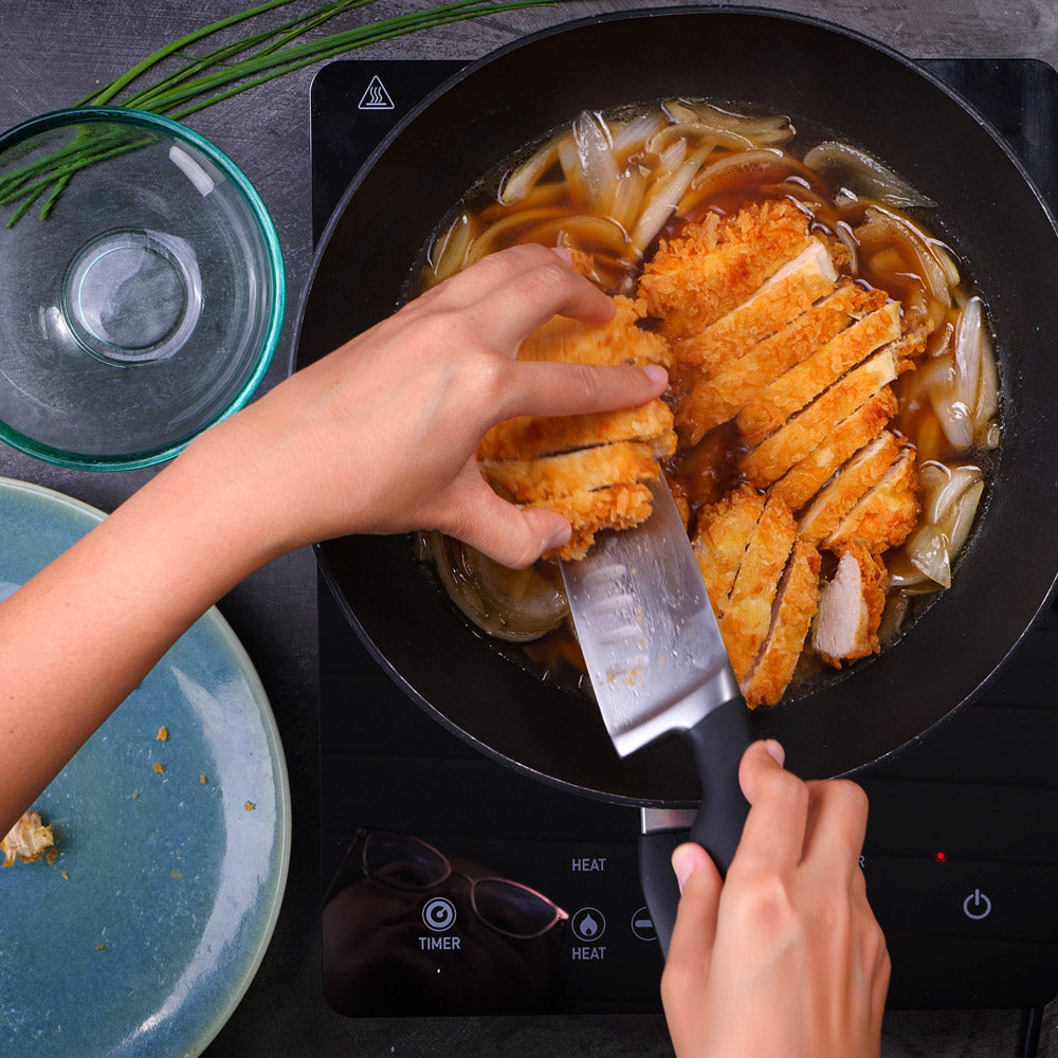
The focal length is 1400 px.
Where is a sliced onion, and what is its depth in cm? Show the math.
Position in the image: (969, 383)
Endpoints: (965, 450), (974, 296)
Span in pixels = √((974 - 965)² + (450 - 296)²) = 154 px
Real span ≈ 5.5 cm
Depth = focal length · real span / span in pixels = 1400 · 5.5 / 154 = 50.0 cm
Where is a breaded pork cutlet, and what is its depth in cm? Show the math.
Position in the image: (586, 442)
Endpoints: (552, 554), (622, 298)
Span in pixels = √((622 - 552)² + (554 - 298)²) = 265 px
Real span ≈ 8.6 cm
Depth = focal length · real span / span in pixels = 1400 · 8.6 / 265 = 45.4 cm
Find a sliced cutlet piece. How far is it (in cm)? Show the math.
Position in the image: (769, 361)
Endpoints: (678, 429), (881, 291)
Span in pixels = √((881 - 678)² + (429 - 291)²) = 245 px
Real span ≈ 8.6 cm
Depth = focal length · real span / span in pixels = 1400 · 8.6 / 245 = 49.1 cm
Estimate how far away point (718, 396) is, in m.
0.49
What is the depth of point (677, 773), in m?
0.49
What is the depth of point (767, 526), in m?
0.49
